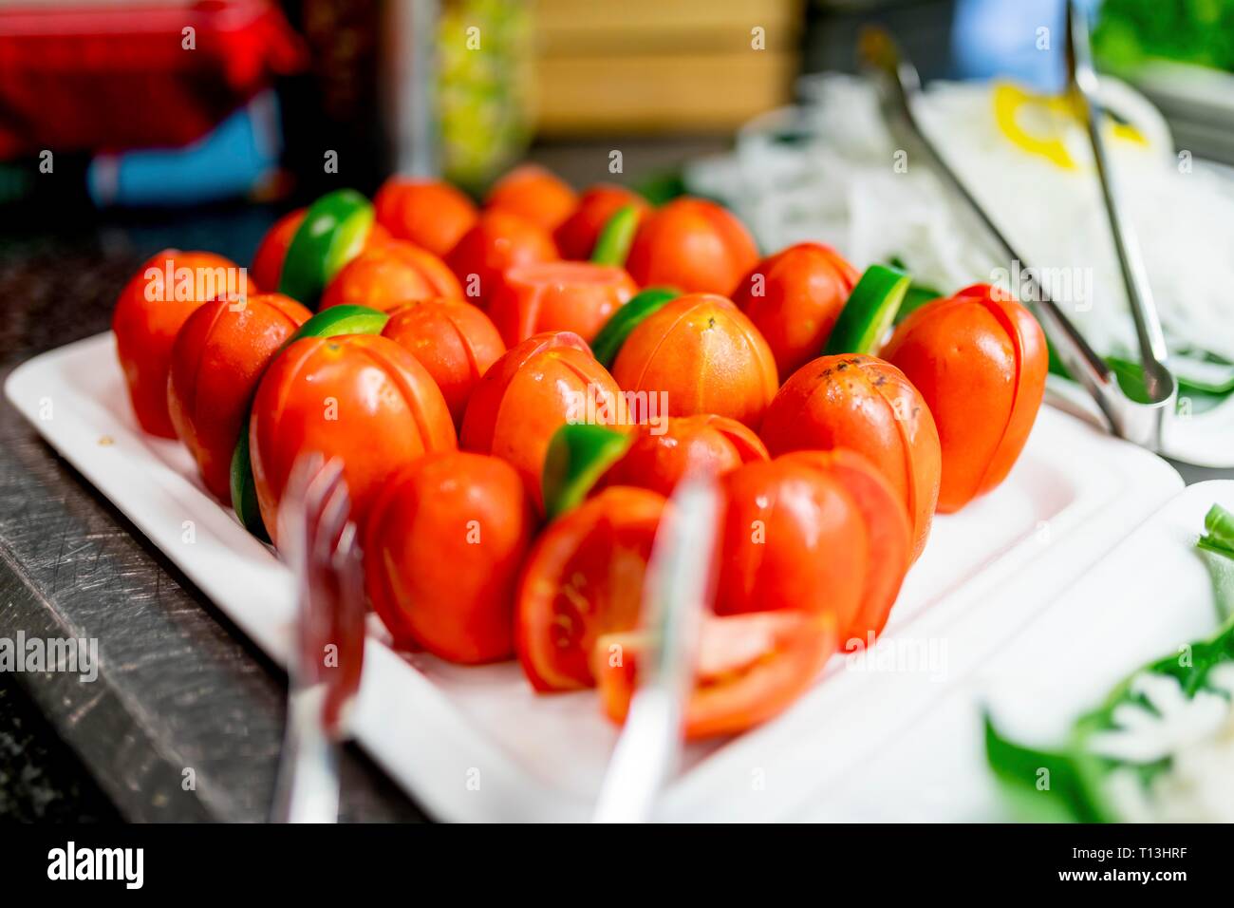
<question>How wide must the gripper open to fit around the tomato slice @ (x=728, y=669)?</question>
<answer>Approximately 2.7 cm.</answer>
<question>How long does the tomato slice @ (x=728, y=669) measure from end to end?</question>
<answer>It's about 5.5 cm long.</answer>
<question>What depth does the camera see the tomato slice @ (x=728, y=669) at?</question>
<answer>Approximately 38.1 cm.</answer>
